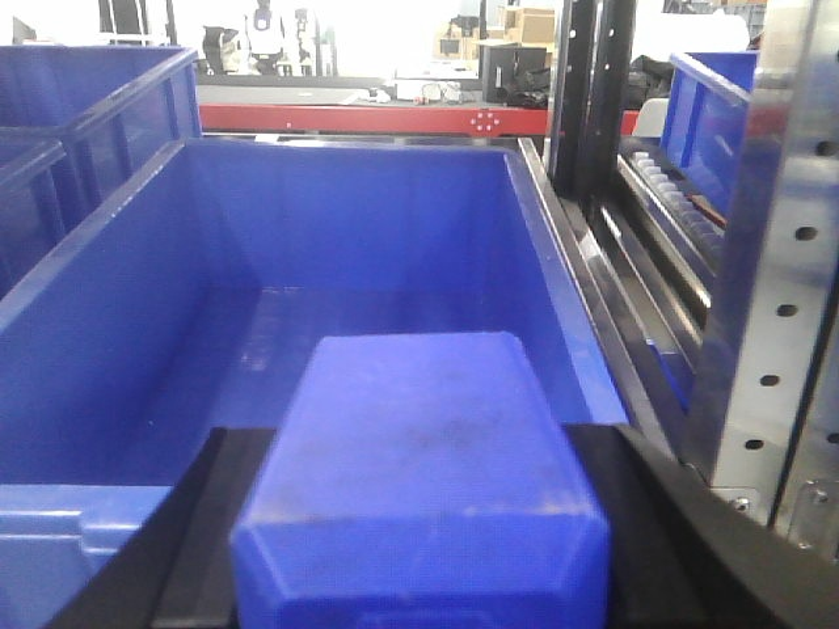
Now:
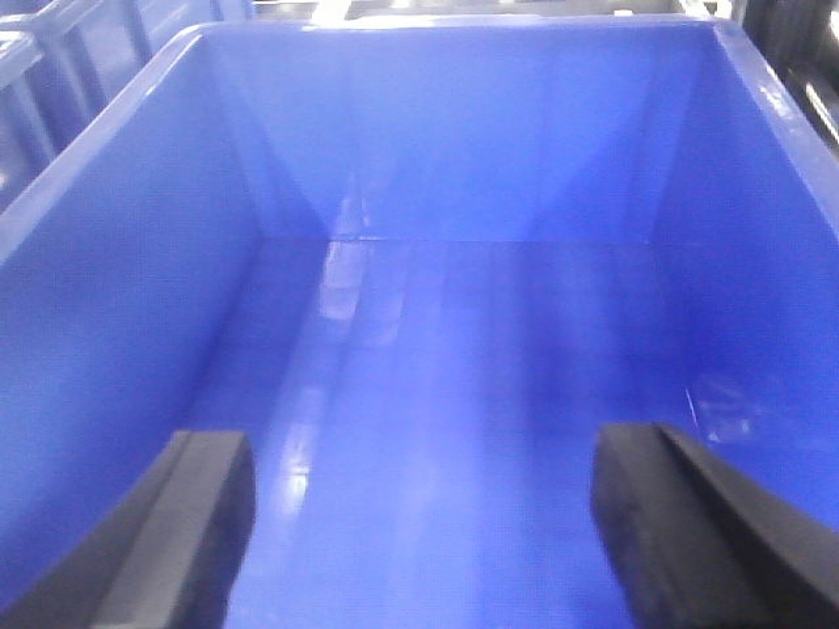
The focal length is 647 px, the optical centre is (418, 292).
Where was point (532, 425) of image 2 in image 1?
hidden
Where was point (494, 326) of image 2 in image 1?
[376, 342]
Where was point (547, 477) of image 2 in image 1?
hidden
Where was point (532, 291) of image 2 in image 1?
[404, 321]
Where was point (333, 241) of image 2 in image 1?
[265, 289]
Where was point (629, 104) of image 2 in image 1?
[460, 200]
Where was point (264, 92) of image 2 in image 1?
[223, 184]
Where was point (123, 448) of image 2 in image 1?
[126, 394]
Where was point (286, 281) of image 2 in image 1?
[229, 315]
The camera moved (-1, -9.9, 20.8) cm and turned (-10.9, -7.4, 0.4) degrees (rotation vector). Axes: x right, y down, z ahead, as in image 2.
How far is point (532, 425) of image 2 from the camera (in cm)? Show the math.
Match in image 1: hidden, so can't triangulate
Depth by eye ≈ 38.5 cm
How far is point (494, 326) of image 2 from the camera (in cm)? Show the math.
Match in image 1: (376, 342)
Lens distortion: small
Corrected for the turn = (376, 342) rotated by (10.9, 7.4, -0.4) degrees = (460, 218)
Disparity in y = 218 - 326 = -108 px
Pixels from centre = 218 - 292 = -74 px
Depth = (focal length × move down - pixels from centre × move ahead) / disparity = (647 × (-9.9) - (-74) × 20.8) / (-108) = (-6405.3 - (-1539.2)) / (-108) = -4866.1 / (-108) = 45.1 cm
